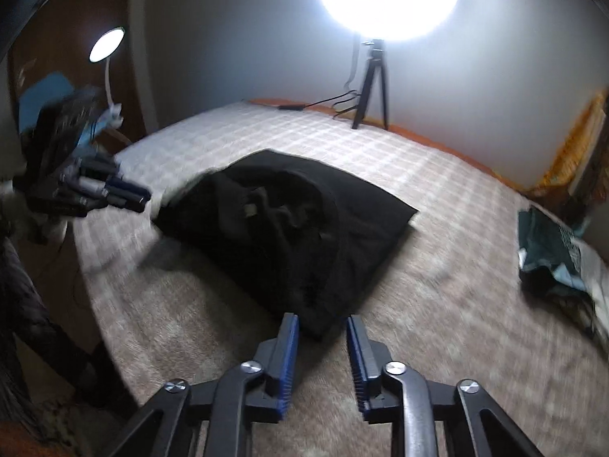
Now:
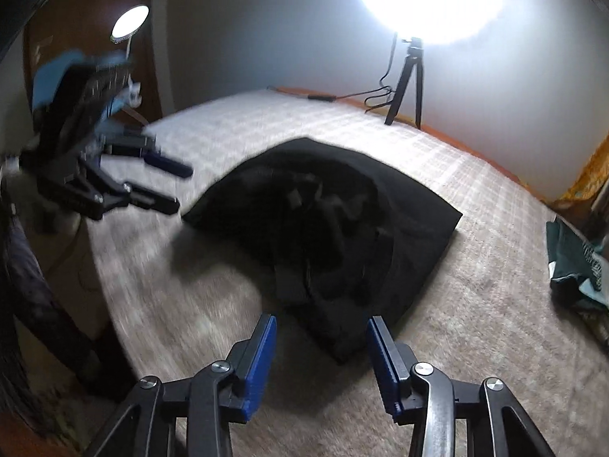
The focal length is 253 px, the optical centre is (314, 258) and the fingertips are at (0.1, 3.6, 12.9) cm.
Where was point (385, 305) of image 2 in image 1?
[327, 304]
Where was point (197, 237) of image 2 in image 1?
[167, 251]
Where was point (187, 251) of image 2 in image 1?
[158, 264]
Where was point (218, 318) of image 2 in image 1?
[184, 321]
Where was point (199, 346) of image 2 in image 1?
[169, 347]
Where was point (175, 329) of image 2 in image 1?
[149, 333]
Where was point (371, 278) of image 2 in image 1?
[317, 279]
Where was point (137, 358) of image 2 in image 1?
[121, 361]
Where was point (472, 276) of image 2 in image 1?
[427, 270]
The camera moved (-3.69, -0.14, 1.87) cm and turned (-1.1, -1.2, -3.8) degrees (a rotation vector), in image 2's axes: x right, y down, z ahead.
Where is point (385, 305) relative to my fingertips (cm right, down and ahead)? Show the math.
Match in image 1: (327, 304)
Lens distortion: small
Without the rotation = (327, 304) rotated by (1.1, 1.2, 3.8) degrees = (329, 300)
Disparity in x = 329 - 385 = -56 px
Pixels from centre = 329 - 314 = 15 px
Depth = (focal length * move right - pixels from centre * move ahead) / disparity = (253 * (-3.69) - 15 * 1.87) / (-56) = (-933.57 - 28.05) / (-56) = -961.62 / (-56) = 17.2 cm
Right of the camera ≈ 5.0 cm
Down from the camera ≈ 3.3 cm
Offset = (right, down, depth) - fingertips = (5.0, 3.3, 17.2) - (0.1, 3.6, 12.9) = (4.9, -0.3, 4.3) cm
If I closed now, would that point be between the fingertips? no
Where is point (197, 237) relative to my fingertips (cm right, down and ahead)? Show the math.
Match in image 1: (167, 251)
Lens distortion: too large to triangulate
Depth ≈ 20.4 cm
Right of the camera ≈ -10.2 cm
Down from the camera ≈ -1.8 cm
Offset = (right, down, depth) - fingertips = (-10.2, -1.8, 20.4) - (0.1, 3.6, 12.9) = (-10.3, -5.4, 7.5) cm
If I closed now, would that point be between the fingertips? no
